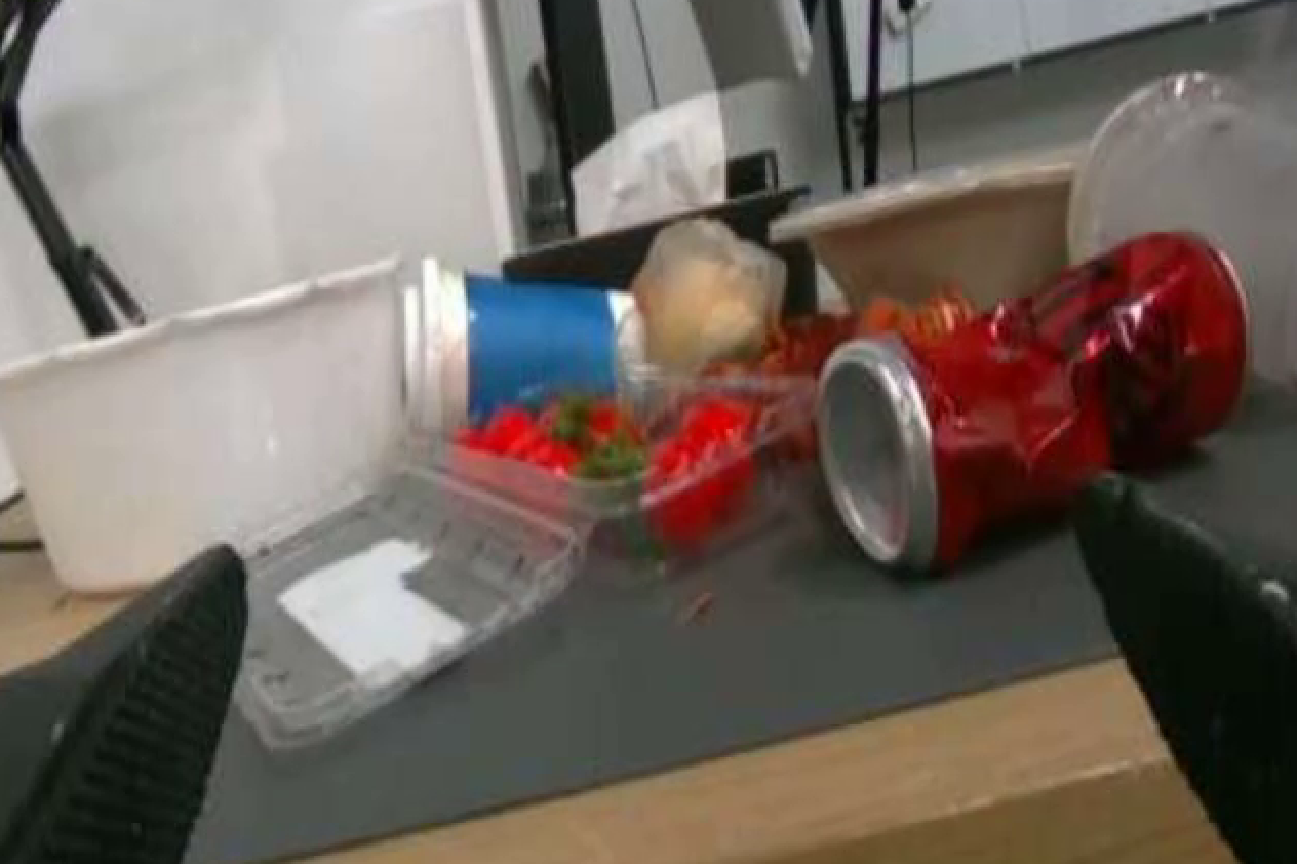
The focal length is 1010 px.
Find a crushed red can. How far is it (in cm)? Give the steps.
Position in the image: (961, 432)
Edge pixels: (827, 480), (1247, 325)
Size in the image = √((1247 - 827)² + (480 - 325)²) = 448 px
Real size ≈ 13.2 cm
Depth = focal length × real size / size in the image = 1010 × 13.2 / 448 = 29.8 cm
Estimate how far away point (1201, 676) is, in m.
0.100
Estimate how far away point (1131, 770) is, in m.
0.196
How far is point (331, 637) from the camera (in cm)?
35.0
